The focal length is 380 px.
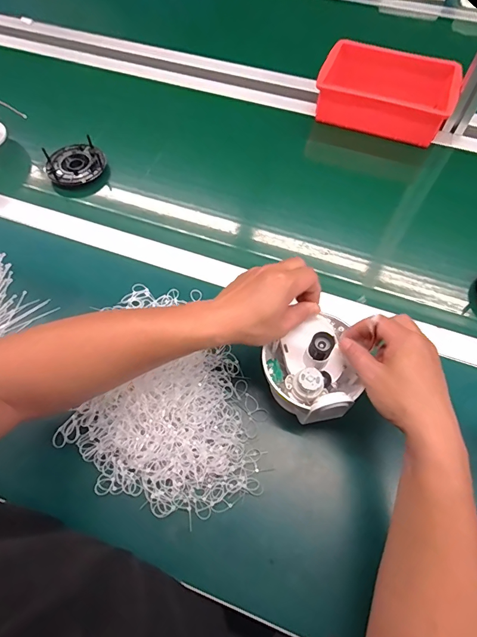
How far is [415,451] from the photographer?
31.7 centimetres

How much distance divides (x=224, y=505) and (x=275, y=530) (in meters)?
0.059

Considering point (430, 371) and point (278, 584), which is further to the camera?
point (278, 584)

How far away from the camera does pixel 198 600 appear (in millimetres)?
364

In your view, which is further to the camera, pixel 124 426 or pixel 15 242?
pixel 15 242

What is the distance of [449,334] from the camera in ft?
1.717

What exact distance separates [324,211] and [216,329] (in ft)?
2.362

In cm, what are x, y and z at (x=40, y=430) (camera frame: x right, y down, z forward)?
(-23.5, 13.2, 44.6)

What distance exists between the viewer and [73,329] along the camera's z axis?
1.129 feet

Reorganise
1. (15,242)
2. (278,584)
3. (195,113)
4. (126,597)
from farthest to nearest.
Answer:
(195,113), (15,242), (278,584), (126,597)

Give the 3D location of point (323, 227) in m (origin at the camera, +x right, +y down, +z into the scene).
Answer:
(0.228, -0.245, 1.009)

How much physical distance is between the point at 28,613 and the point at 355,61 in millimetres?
927

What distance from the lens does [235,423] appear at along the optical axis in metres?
0.444

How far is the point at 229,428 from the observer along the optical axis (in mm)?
438

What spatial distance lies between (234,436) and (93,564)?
7.08 inches

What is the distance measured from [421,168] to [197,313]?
67.1 cm

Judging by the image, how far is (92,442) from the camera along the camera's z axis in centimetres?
43.5

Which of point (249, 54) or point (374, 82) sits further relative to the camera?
point (249, 54)

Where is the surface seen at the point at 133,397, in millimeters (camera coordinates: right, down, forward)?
(-121, 92, 434)

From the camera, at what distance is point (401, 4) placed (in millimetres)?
977

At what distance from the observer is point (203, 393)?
450 mm

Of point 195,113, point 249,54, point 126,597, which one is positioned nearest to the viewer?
point 126,597

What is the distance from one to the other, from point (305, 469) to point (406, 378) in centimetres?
16.8
